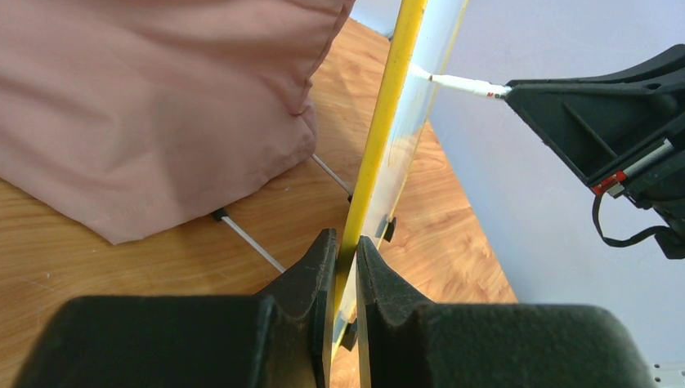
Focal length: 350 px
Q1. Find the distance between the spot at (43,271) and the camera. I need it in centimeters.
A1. I'd estimate 19.0 cm.

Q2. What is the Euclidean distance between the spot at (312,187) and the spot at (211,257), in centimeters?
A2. Estimated: 15.1 cm.

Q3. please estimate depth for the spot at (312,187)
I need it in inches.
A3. It's 15.4 in away.

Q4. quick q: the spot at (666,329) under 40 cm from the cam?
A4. no

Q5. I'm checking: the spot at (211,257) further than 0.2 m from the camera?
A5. yes

